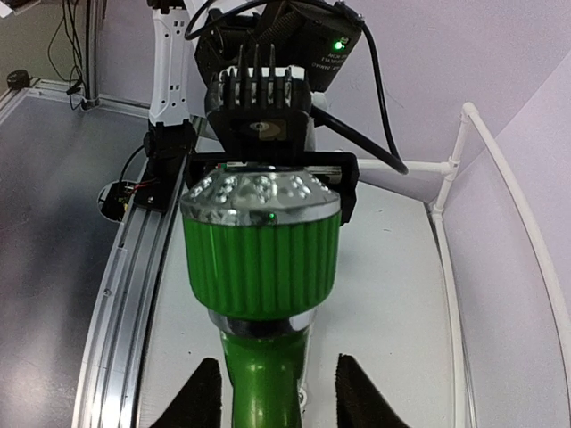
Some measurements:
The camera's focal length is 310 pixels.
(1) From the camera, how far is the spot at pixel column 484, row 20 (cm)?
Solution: Approximately 48.4 cm
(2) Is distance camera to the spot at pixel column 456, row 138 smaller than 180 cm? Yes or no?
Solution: Yes
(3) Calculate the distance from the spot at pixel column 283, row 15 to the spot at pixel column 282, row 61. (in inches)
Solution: Approximately 1.3 in
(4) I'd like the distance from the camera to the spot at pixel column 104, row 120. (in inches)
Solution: Approximately 25.7 in
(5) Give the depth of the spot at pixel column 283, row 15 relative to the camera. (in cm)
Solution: Approximately 17.3 cm
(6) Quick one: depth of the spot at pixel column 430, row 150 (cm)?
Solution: Approximately 81.8 cm
